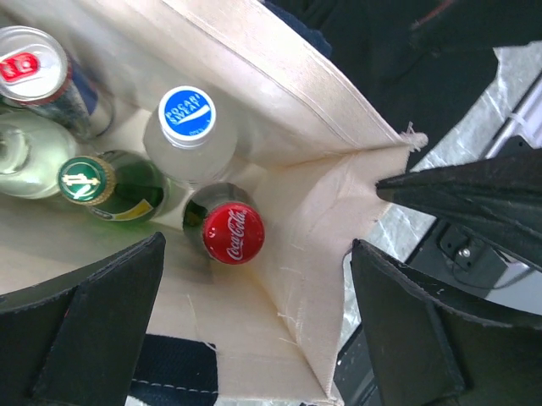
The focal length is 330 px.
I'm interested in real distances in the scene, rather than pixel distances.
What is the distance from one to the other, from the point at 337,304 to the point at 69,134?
0.24m

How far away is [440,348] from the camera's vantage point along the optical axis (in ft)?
0.23

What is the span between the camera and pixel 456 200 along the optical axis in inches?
4.97

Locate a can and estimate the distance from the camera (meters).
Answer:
[30, 60], 0.225 meters

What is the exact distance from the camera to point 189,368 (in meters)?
0.14

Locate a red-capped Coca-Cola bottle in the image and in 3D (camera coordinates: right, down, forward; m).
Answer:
(233,233), at (-0.015, 0.012, 0.140)

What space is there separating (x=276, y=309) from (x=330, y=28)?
316 millimetres

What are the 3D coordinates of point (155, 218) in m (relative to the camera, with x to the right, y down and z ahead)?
(-0.124, 0.015, 0.359)

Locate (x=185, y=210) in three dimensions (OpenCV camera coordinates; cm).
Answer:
(-5.8, 0.3, 22.9)

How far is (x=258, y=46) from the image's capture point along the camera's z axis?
151 millimetres

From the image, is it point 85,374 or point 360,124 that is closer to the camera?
point 85,374

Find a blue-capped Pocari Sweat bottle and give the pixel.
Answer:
[188, 113]

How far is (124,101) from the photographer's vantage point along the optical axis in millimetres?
356

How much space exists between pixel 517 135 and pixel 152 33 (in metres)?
0.50

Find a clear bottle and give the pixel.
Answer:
(15, 151)

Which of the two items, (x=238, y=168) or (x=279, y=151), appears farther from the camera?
(x=238, y=168)

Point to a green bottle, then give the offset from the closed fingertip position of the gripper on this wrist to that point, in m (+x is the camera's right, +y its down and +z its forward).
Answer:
(85,180), offset (-0.096, -0.031, 0.032)

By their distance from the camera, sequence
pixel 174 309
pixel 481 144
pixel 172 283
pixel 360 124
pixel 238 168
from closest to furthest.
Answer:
pixel 360 124 < pixel 174 309 < pixel 172 283 < pixel 238 168 < pixel 481 144

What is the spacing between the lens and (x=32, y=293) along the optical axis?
8.2 centimetres

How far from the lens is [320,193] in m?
0.19

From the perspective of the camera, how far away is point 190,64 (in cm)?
18.8

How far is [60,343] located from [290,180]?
19.5cm
